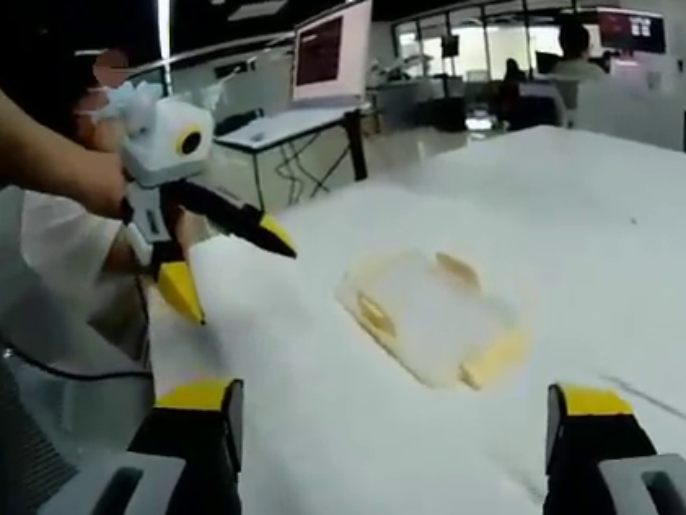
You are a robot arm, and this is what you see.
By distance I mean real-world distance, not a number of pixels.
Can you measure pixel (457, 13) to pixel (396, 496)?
I get 5865 millimeters.
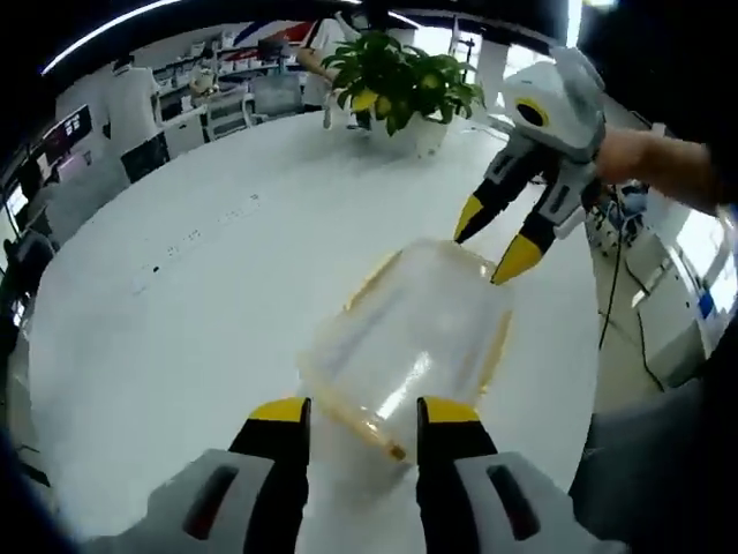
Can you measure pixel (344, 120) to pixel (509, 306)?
I get 766 millimeters.
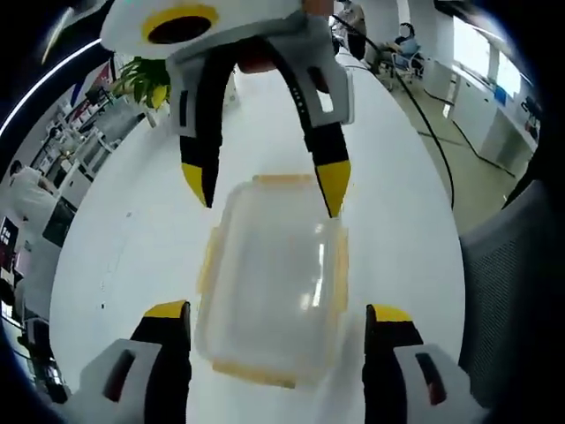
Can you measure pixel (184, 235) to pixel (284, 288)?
I get 171 millimeters.
